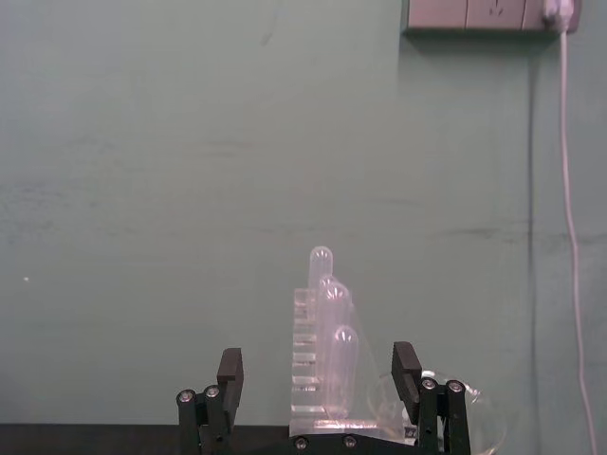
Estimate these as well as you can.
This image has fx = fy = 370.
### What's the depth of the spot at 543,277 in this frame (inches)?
Maybe 25.7 inches.

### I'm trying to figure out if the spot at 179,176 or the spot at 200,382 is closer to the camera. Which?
The spot at 179,176 is the nearer one.

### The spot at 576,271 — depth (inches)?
About 25.5 inches.

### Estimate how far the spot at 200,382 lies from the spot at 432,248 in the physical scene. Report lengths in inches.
I get 19.4 inches.

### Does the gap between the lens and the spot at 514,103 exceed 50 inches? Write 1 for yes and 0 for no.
0

